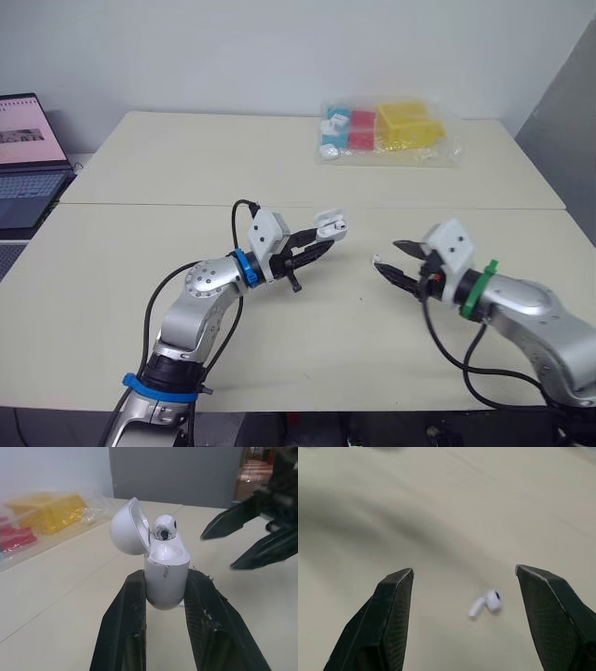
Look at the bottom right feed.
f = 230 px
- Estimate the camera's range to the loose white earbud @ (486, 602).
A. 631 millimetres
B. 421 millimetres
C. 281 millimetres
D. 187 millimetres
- D.
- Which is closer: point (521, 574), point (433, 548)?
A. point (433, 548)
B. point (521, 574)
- B.
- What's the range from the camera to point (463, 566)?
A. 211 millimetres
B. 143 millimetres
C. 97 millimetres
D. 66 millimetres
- A.
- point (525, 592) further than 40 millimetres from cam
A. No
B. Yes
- B.
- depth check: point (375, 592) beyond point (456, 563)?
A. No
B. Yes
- A.
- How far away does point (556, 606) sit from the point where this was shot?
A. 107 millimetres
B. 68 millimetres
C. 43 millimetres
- B.
